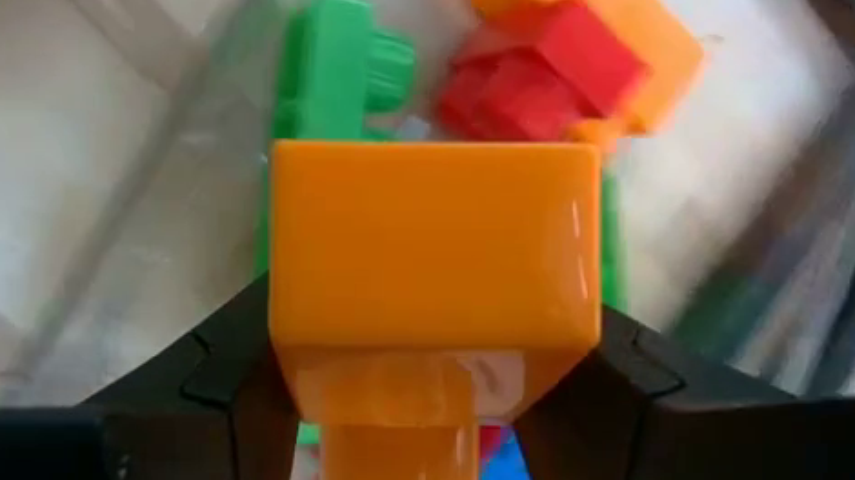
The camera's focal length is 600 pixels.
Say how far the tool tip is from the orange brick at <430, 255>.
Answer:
4.5 cm
